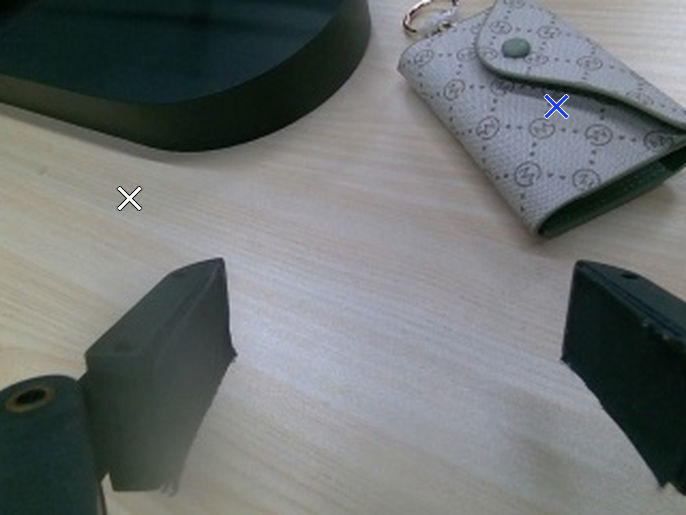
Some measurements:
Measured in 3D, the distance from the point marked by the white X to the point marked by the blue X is 17.9 centimetres.
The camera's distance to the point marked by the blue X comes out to 15.8 centimetres.
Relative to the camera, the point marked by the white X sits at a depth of 21.2 centimetres.
